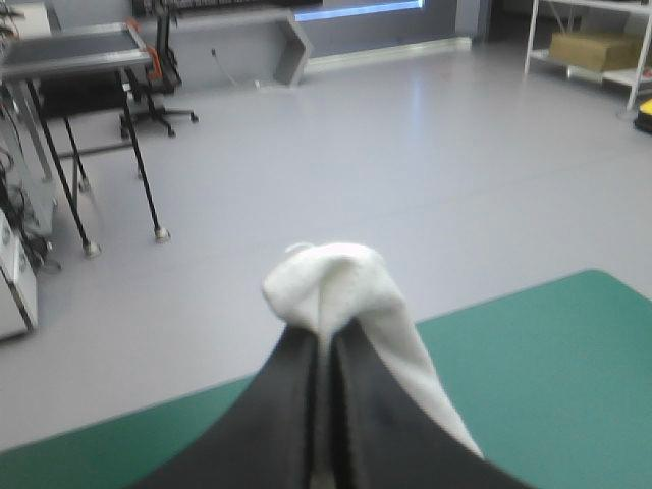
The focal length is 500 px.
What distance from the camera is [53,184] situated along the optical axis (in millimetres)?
3015

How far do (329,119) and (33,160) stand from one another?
6.787 feet

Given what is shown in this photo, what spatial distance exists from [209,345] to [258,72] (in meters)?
3.892

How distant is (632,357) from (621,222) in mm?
1962

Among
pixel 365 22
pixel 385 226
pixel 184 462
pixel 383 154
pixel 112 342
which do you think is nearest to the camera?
pixel 184 462

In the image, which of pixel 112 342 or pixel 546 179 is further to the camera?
pixel 546 179

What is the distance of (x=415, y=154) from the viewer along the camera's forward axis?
3327 millimetres

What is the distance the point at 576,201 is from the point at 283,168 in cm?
168.5

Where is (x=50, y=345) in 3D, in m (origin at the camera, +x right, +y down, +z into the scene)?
(-1.022, 0.477, 1.915)

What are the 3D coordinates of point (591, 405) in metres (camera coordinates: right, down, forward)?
(0.384, 0.267, 0.727)

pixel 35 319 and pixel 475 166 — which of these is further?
pixel 475 166

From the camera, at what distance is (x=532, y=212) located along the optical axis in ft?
8.513

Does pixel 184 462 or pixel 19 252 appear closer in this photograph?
pixel 184 462

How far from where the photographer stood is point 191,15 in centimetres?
473.8

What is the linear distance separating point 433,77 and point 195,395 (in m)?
4.671

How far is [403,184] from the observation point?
292.3cm

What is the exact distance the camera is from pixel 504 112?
12.959 ft

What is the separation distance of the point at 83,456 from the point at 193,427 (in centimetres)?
14.9

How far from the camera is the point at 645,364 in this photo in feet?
2.589

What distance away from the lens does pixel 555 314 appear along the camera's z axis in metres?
0.900

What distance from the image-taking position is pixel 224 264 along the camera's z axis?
7.574ft

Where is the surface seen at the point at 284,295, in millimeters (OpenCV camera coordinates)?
(-8, 16, 106)

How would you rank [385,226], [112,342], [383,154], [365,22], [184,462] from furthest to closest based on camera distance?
[365,22] > [383,154] > [385,226] > [112,342] > [184,462]
